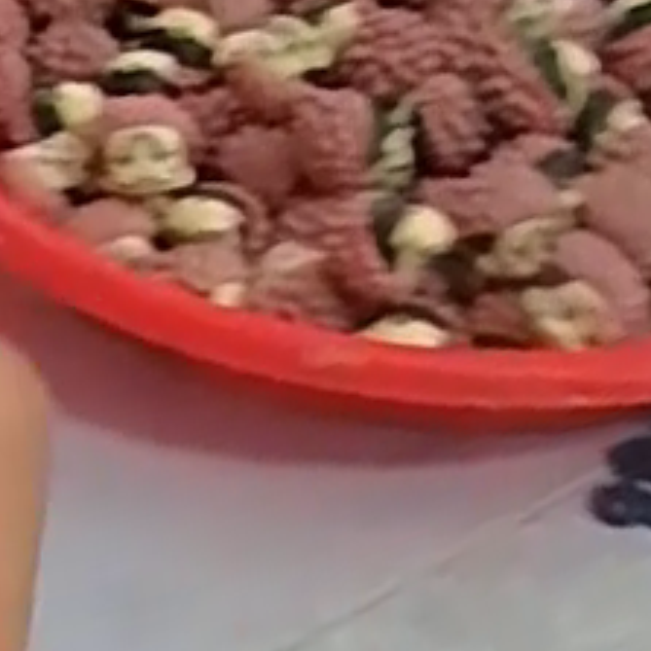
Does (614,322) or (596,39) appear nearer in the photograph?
(614,322)

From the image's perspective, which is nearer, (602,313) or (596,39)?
(602,313)

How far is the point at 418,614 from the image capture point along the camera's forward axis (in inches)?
10.86

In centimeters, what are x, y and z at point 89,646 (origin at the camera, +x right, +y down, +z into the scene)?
(-3.7, 4.9, 26.8)

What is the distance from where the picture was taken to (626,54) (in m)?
0.34

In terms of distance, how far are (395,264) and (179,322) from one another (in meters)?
0.04

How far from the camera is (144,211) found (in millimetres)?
316

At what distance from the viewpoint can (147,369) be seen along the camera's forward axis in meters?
0.30

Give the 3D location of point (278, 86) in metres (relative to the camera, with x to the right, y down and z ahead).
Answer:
(-0.009, -0.046, 0.327)

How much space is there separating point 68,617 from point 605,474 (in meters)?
0.10

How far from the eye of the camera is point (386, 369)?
0.28 metres

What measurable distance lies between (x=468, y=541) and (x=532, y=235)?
0.06 meters

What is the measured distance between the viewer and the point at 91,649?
10.53 inches

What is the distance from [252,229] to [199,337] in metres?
0.04

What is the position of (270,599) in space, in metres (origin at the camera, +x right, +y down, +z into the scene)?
(-0.009, 0.044, 0.276)

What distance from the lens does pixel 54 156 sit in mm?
325

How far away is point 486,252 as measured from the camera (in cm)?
30.0

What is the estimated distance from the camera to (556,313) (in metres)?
0.28

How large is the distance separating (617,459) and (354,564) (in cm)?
5.3
